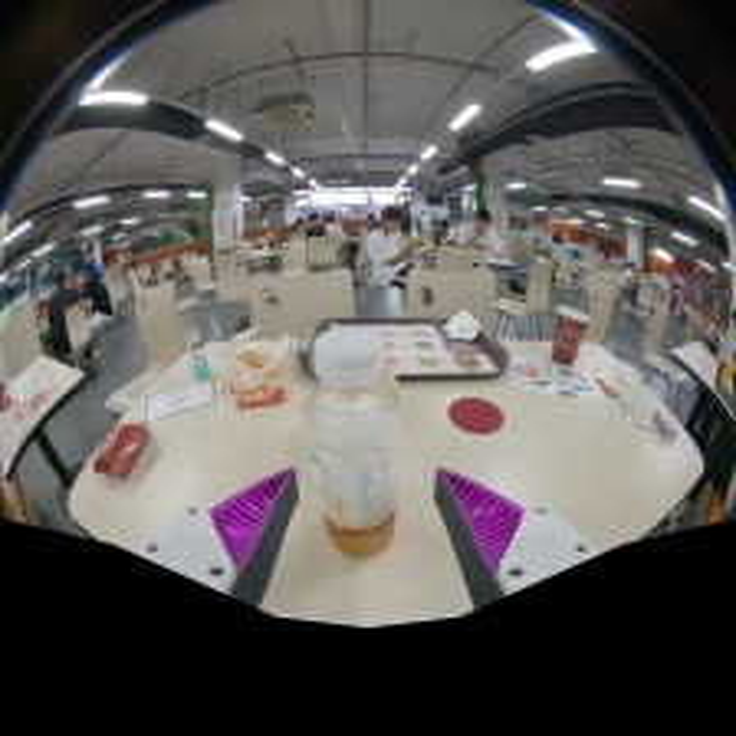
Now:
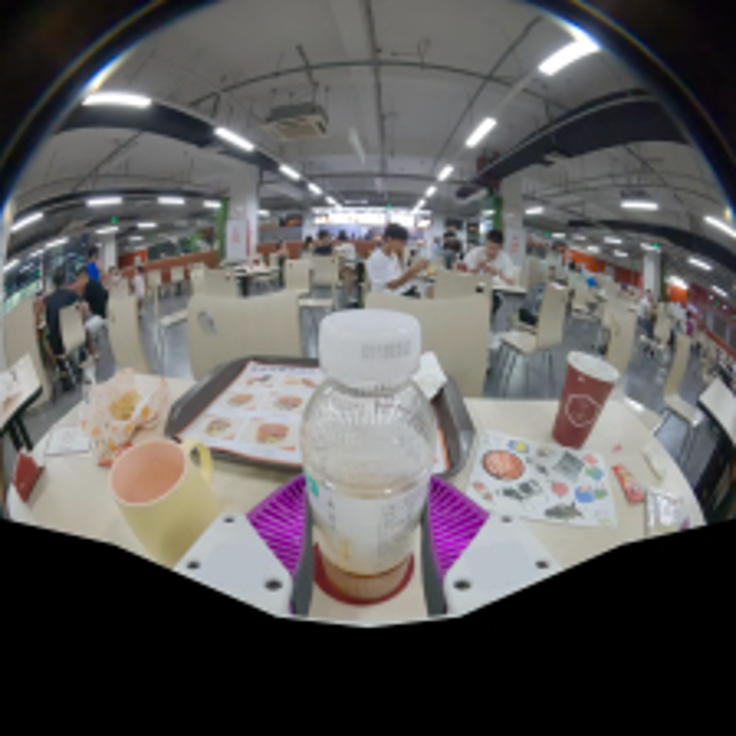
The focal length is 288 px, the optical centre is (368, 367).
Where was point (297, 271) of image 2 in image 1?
[294, 253]
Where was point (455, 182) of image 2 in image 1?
[436, 160]
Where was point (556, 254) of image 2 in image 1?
[539, 226]
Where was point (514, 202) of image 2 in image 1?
[495, 178]
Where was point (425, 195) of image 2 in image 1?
[407, 173]
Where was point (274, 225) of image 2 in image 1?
[255, 210]
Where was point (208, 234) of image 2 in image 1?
[190, 225]
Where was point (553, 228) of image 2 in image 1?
[535, 202]
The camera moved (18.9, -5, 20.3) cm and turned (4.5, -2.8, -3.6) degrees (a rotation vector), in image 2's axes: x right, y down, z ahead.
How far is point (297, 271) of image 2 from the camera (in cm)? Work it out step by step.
In image 1: (294, 253)
Lens distortion: too large to triangulate
Depth: about 346.5 cm
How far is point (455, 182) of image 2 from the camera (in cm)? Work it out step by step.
In image 1: (436, 160)
Lens distortion: too large to triangulate
Depth: about 620.8 cm
